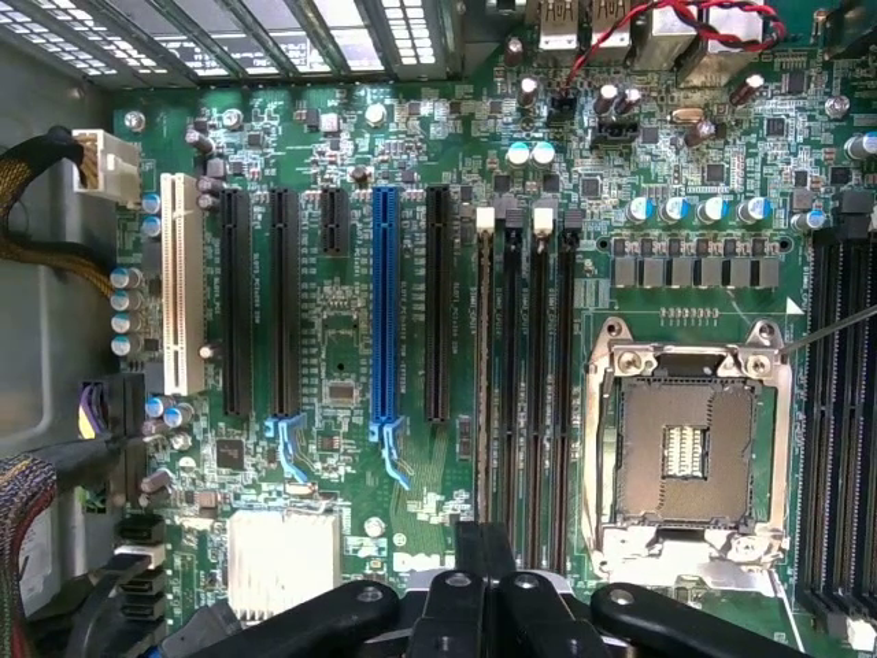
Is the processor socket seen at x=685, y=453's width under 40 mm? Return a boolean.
False

